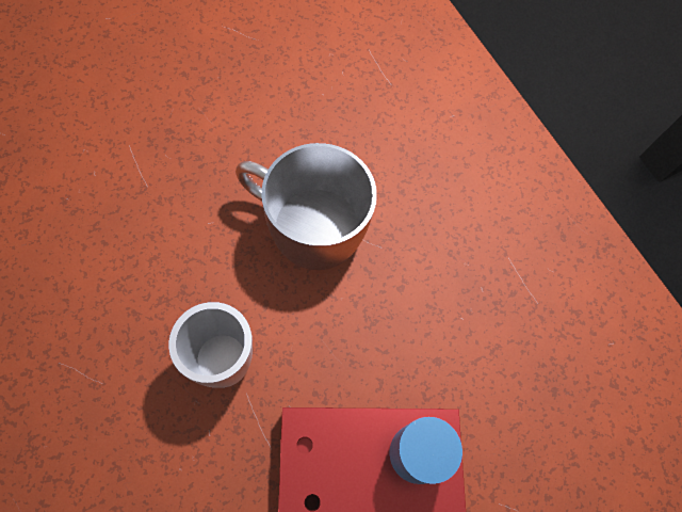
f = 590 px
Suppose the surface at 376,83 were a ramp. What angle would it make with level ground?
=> approximately 0 deg
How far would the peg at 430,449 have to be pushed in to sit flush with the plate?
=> approximately 4.8cm
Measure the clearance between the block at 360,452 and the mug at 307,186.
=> approximately 11.3cm
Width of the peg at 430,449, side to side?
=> approximately 4.2cm
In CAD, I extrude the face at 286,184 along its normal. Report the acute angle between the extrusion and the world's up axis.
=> approximately 85 deg
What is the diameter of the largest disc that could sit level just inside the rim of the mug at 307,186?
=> approximately 8.3cm
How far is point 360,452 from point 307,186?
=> approximately 22.9cm
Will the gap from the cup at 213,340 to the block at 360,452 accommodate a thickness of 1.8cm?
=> yep
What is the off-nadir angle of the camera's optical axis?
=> approximately 22 deg
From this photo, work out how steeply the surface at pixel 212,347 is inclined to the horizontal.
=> approximately 0 deg
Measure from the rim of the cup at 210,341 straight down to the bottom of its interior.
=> approximately 5.8cm
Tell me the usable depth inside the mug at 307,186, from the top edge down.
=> approximately 6.5cm
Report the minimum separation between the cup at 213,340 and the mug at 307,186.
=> approximately 6.5cm
